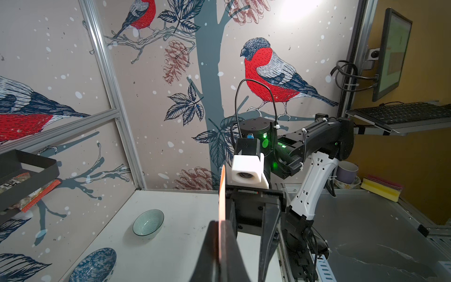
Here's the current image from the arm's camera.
(1) Compared with panning right, does panning the camera left carry less or more chance of the monitor blocking the middle of the view?
(1) less
(2) more
Solution: (1) less
(2) If the image centre were the origin and the x-axis pointed left, would the monitor's x value be negative or positive?
(1) negative
(2) positive
Solution: (1) negative
